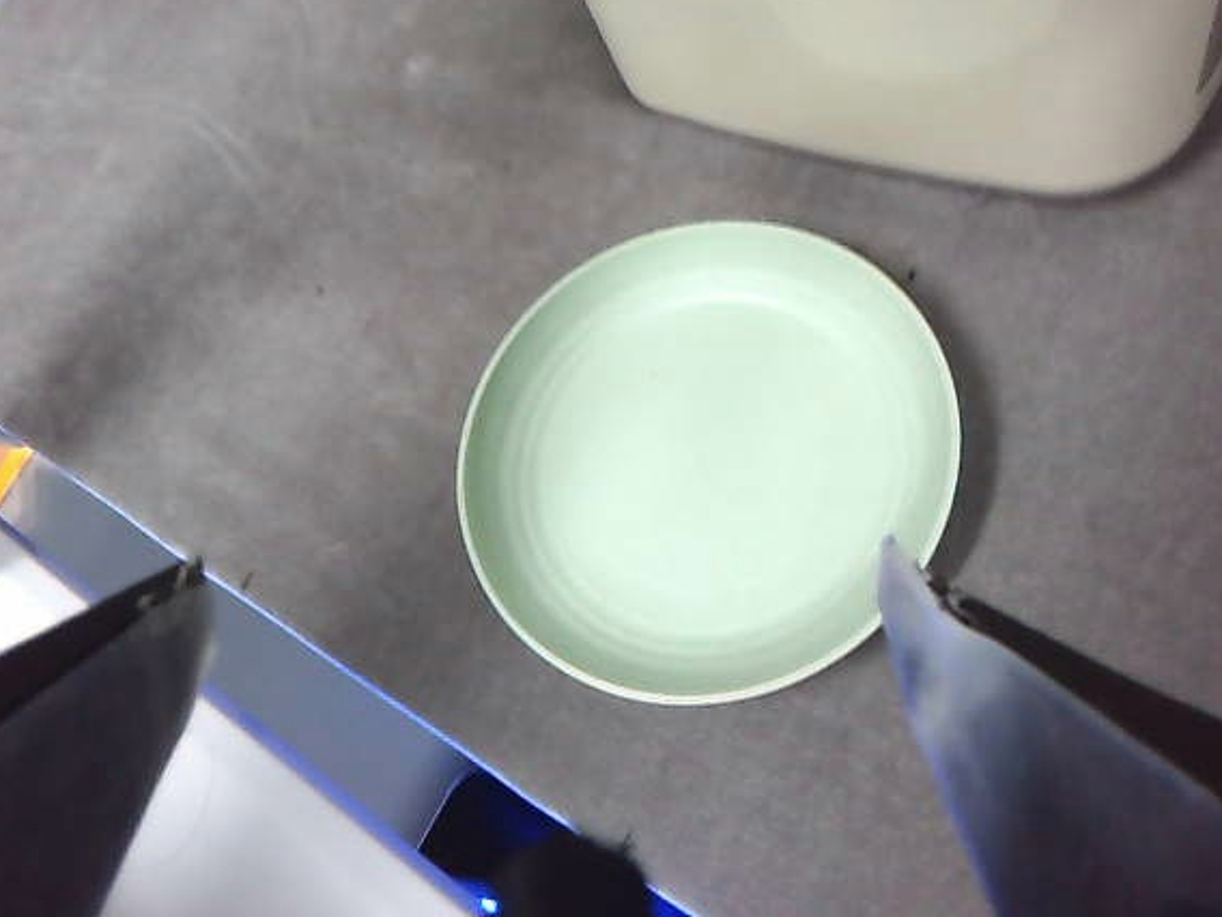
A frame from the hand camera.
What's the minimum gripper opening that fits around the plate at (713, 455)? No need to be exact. 20 cm
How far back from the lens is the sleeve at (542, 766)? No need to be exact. I can't see the sleeve here.
